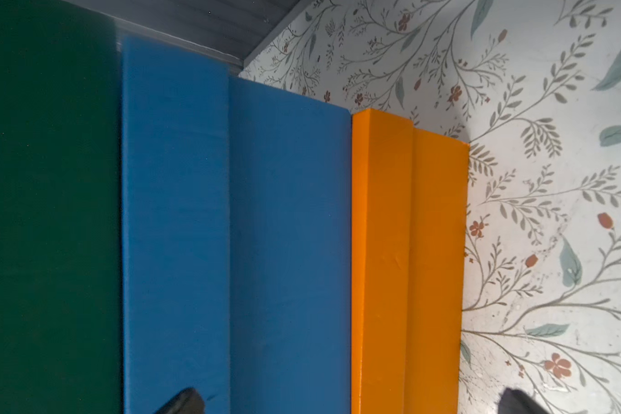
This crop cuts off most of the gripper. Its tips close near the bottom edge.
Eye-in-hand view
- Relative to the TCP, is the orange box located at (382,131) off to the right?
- Yep
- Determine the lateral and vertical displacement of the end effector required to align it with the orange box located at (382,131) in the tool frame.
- 0.6 in to the right and 2.1 in up
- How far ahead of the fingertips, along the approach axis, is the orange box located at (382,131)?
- 5.4 in
